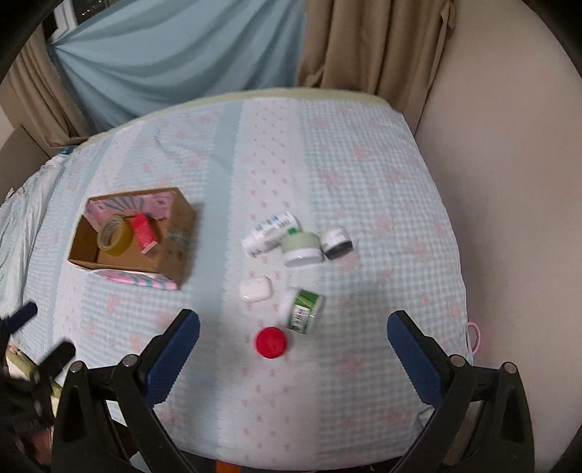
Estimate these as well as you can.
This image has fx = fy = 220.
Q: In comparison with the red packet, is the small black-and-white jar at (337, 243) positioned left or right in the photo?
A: Right
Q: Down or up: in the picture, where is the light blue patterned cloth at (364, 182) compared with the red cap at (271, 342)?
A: Up
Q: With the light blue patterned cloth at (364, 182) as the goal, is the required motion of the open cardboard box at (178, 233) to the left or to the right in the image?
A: Right
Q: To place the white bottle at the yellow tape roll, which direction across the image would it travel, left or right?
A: Left
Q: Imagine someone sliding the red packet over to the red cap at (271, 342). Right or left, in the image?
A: Right
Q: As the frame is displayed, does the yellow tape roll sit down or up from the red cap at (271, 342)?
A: Up
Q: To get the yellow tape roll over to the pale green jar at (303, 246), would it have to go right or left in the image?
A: Right
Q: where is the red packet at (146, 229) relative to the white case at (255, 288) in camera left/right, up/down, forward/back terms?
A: Left by 9.4 in, up by 4.2 in, forward by 0.6 in
